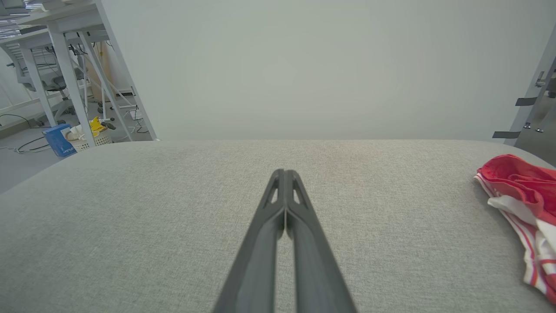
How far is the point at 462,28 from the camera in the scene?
464 mm

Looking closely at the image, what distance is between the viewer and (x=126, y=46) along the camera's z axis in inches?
27.29

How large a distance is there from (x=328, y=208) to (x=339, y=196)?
2.9 cm

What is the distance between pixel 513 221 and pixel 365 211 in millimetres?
156

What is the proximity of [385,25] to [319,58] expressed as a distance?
168 mm

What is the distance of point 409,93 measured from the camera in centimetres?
56.0

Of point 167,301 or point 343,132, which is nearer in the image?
point 167,301

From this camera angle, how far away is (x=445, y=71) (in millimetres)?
515

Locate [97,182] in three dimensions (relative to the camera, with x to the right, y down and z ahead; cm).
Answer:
(-33.4, 5.0, 38.6)

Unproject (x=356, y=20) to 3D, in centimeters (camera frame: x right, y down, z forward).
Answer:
(19.1, -32.7, 50.6)

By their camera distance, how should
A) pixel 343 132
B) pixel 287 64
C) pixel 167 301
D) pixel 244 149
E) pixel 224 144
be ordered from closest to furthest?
pixel 167 301 < pixel 244 149 < pixel 224 144 < pixel 287 64 < pixel 343 132

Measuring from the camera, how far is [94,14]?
0.846 meters

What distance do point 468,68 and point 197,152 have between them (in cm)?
66.9

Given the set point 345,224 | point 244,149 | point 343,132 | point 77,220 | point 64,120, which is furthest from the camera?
point 64,120

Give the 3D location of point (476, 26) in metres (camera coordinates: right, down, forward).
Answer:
(0.452, -0.293, 0.456)

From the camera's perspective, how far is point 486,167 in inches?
10.24

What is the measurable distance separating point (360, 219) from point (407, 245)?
5.4cm

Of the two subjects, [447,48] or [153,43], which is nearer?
[447,48]

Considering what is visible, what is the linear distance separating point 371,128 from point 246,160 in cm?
41.8

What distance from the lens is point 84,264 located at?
0.788 ft

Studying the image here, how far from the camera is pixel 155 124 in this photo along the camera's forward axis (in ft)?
2.762

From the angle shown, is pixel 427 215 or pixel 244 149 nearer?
pixel 427 215

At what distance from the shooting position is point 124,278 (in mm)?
222
